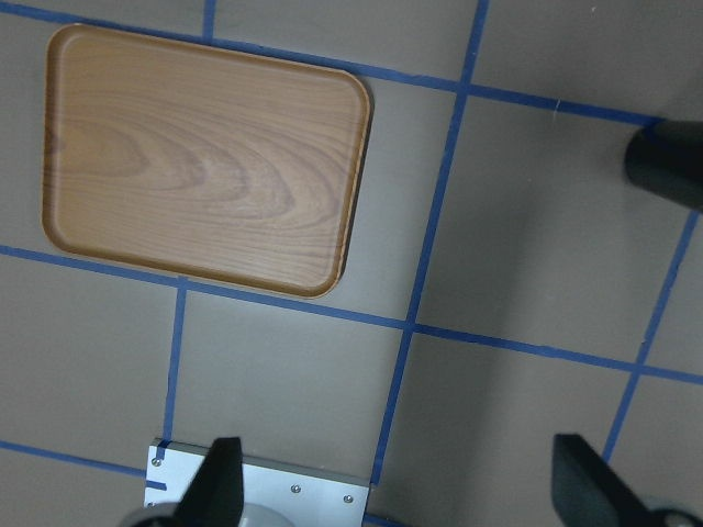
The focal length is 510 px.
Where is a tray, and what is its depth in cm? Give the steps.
Pixel: (203, 161)
Edges: (46, 133), (356, 189)
Span in pixels = sqrt((356 - 46)**2 + (189 - 133)**2) = 315 px
Actual span ~ 30.9 cm
Depth = focal length * actual span / span in pixels = 510 * 30.9 / 315 = 50.0 cm
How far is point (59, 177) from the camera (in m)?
0.506
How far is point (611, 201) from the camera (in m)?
0.485
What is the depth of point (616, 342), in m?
0.519
